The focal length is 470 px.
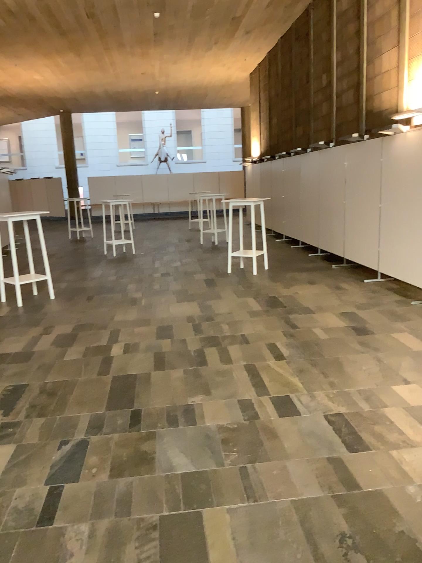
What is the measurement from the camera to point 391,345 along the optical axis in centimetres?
405

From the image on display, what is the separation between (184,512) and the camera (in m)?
2.12

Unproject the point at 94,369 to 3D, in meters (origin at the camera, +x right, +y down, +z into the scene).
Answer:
(-0.94, 0.77, 3.82)

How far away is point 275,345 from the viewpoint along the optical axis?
4199 mm

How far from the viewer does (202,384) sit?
346 centimetres

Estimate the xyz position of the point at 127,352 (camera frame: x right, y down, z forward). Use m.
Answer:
(-0.74, 0.68, 4.18)

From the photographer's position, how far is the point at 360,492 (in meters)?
2.21

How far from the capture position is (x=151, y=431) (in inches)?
112

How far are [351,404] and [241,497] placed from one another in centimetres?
117

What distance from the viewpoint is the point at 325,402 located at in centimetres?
311

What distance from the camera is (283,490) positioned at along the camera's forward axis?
7.37 ft

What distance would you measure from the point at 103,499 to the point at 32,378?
68.4 inches

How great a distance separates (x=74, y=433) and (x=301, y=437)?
4.46ft

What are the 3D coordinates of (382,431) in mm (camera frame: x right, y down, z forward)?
(1004, 907, 2727)

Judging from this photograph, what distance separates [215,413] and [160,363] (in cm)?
100

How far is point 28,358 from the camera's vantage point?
4.12 m

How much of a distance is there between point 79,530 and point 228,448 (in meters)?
0.90
